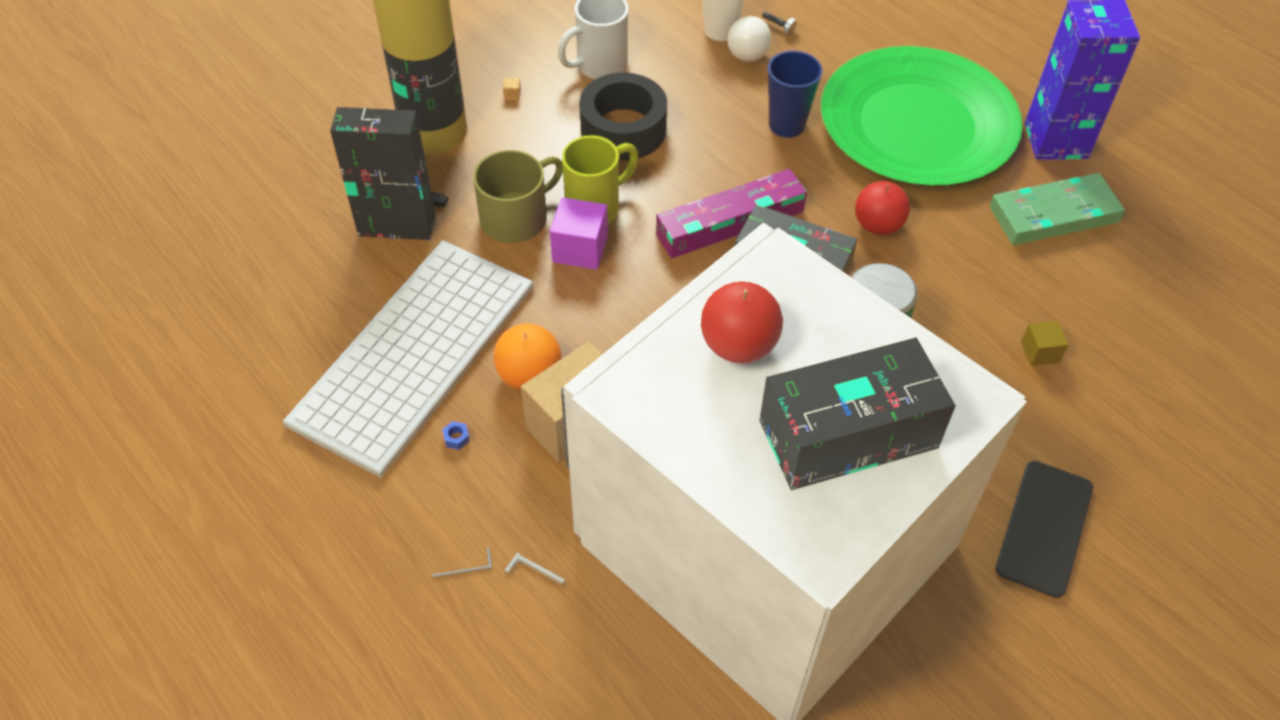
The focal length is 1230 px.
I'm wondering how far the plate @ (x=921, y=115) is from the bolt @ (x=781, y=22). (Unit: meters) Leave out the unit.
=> 0.25
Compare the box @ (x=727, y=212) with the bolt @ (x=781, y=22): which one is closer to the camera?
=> box
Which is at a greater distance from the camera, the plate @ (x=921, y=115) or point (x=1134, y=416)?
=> plate @ (x=921, y=115)
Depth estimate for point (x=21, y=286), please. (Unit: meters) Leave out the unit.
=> 1.45
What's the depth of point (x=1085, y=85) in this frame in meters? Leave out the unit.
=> 1.49
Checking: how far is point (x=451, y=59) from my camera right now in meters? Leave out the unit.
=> 1.49
